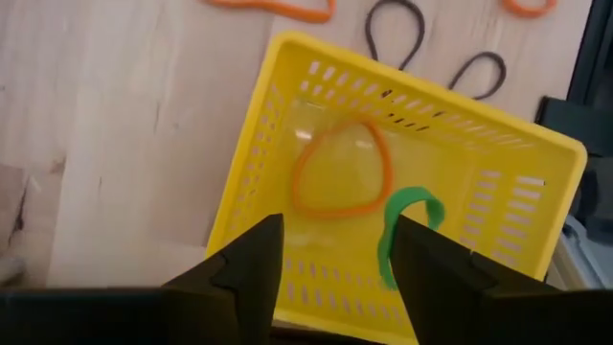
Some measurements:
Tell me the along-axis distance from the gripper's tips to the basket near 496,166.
around 75 millimetres
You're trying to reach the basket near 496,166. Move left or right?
right
